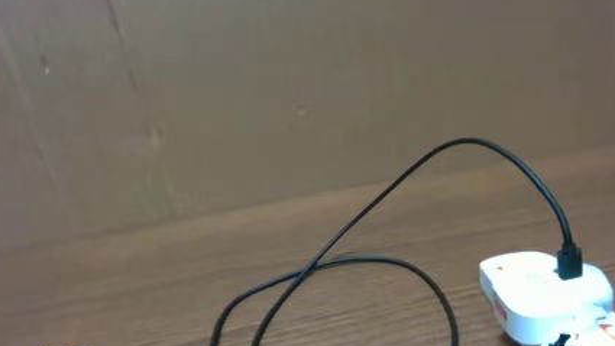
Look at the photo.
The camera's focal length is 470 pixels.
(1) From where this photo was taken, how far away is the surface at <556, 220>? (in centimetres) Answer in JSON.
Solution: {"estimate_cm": 47.8}
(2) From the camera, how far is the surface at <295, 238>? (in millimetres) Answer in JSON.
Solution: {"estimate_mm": 539}
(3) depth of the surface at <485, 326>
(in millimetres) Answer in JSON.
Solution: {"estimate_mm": 354}
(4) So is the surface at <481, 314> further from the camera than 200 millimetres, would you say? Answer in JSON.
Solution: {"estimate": true}
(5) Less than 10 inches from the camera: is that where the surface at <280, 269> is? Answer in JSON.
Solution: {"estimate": false}
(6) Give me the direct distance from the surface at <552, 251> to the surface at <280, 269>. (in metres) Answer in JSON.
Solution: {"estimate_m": 0.263}
